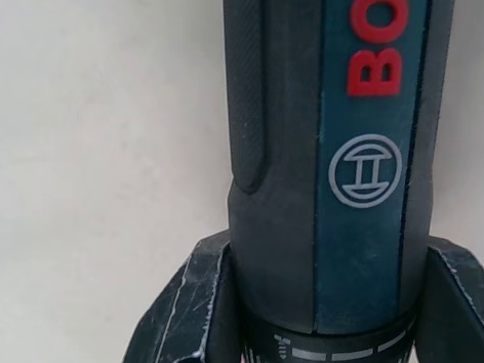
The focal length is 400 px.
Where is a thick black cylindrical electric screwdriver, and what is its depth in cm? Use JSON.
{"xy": [338, 34], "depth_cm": 5.6}
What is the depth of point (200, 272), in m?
0.071
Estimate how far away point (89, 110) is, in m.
0.091
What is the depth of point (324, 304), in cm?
6.9
